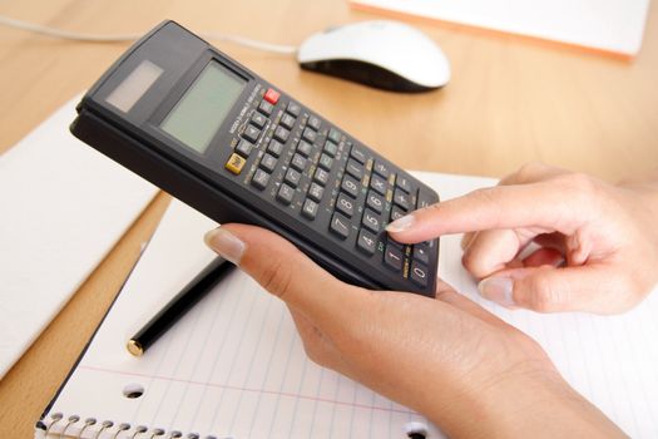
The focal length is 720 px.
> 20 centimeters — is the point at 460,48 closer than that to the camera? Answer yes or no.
no
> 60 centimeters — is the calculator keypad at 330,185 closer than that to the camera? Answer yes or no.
yes
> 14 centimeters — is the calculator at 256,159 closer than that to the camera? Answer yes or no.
no
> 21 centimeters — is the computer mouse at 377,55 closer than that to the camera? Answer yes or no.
no
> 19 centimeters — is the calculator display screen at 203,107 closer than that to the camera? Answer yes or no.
no
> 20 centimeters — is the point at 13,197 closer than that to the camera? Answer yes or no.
no
